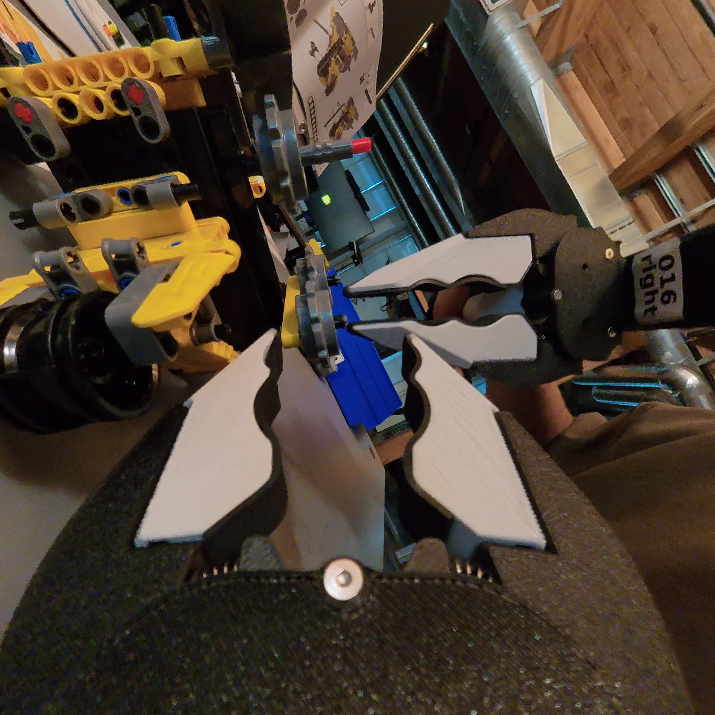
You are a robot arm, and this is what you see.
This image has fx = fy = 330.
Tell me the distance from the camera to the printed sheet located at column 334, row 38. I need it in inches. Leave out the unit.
13.4

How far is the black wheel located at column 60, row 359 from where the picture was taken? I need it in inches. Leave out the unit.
2.7

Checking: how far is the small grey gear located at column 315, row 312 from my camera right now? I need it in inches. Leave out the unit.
5.2

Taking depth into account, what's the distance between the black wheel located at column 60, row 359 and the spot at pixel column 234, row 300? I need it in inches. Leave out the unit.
3.2

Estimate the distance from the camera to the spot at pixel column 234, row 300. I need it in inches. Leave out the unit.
5.7

